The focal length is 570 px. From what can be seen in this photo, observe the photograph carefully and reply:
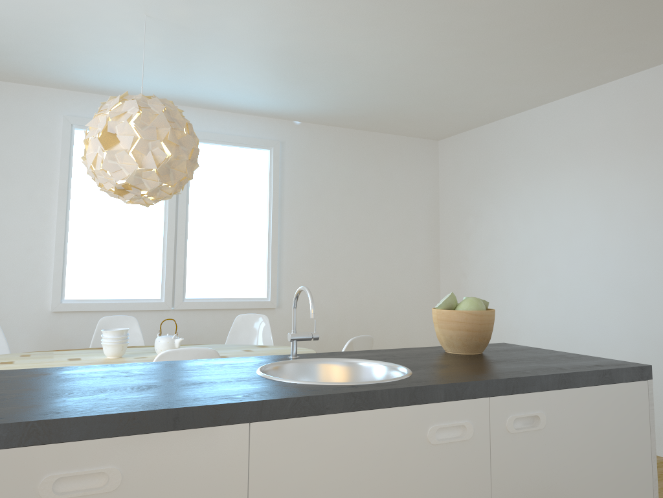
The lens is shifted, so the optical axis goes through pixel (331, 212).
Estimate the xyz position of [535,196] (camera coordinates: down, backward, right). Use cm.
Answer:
(-14, -504, 180)

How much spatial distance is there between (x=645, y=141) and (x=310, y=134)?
115 inches

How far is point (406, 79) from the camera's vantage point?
4.40 m

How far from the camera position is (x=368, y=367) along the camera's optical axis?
1647 millimetres

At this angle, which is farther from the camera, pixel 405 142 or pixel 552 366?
pixel 405 142

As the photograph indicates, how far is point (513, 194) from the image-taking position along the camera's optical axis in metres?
5.28

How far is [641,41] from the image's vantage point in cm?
366

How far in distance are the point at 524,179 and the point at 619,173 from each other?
0.97 meters

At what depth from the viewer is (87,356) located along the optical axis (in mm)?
3263

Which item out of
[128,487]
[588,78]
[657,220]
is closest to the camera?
[128,487]

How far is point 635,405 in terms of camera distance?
5.25 ft

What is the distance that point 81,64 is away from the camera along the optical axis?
164 inches

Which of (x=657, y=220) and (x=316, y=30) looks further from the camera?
(x=657, y=220)

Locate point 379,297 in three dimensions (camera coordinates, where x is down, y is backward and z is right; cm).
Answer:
(87, -585, 49)

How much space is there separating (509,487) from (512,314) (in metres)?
4.03

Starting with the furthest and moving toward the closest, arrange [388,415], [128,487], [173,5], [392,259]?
[392,259]
[173,5]
[388,415]
[128,487]

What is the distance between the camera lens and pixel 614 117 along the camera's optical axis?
437 centimetres

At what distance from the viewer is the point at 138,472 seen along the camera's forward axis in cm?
102

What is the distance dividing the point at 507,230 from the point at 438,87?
1.59 metres

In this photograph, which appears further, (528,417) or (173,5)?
(173,5)

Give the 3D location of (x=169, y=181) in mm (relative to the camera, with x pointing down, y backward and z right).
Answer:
(-170, -3155, -893)

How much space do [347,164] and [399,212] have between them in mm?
770

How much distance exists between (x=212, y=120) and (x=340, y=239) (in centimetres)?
169
